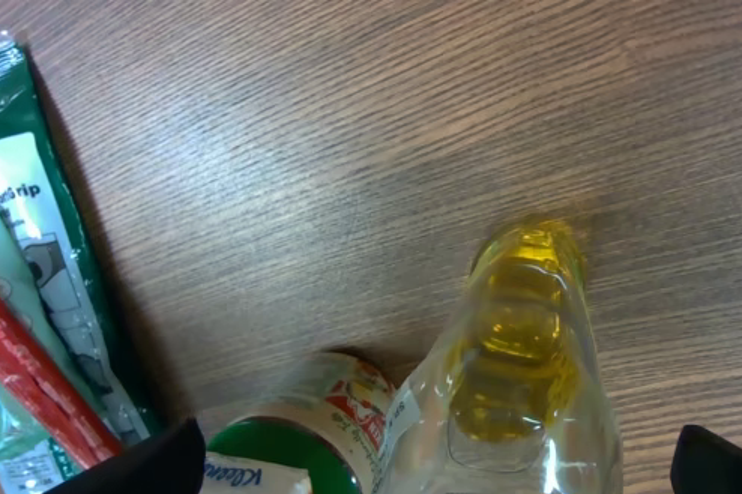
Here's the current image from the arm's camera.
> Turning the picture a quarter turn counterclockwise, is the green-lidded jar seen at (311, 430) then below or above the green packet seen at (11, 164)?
Above
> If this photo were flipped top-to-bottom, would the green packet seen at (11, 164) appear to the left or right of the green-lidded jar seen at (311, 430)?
Left
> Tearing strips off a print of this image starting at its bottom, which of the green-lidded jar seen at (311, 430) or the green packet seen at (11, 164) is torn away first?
The green-lidded jar
